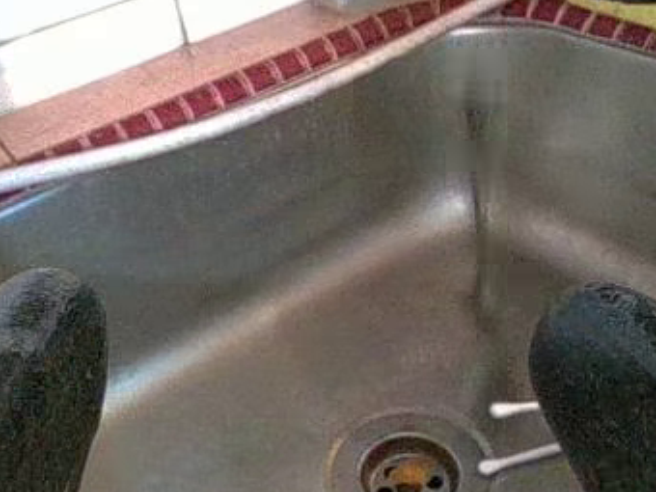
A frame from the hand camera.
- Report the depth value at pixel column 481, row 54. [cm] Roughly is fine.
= 48
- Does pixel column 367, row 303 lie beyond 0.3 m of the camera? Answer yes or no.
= yes
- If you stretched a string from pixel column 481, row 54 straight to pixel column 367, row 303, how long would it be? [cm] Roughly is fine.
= 17
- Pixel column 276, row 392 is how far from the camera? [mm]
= 460
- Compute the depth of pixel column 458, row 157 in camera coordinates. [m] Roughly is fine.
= 0.52
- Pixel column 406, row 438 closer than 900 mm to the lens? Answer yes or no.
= yes
